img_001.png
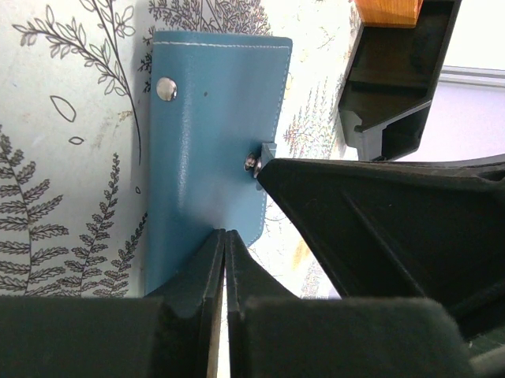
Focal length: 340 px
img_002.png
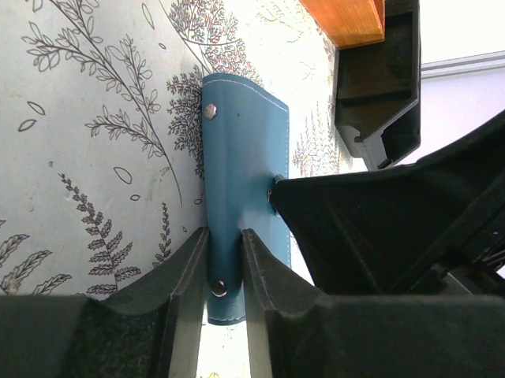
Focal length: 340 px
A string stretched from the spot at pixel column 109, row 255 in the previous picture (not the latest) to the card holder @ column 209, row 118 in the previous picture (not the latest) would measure 5.7 cm.
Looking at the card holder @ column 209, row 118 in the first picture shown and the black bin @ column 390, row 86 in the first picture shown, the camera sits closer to the card holder.
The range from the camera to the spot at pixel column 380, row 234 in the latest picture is 12.5 cm.
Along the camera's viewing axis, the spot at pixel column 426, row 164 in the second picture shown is 10.1 cm out.
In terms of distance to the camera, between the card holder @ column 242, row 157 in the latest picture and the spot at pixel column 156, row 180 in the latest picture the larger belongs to the card holder @ column 242, row 157 in the latest picture.
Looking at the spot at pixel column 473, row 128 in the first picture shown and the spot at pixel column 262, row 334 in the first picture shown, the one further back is the spot at pixel column 473, row 128 in the first picture shown.
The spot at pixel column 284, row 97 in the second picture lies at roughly 24.1 cm from the camera.
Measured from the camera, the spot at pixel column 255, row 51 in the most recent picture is 19.9 cm away.
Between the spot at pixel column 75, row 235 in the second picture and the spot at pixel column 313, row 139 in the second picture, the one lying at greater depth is the spot at pixel column 313, row 139 in the second picture.
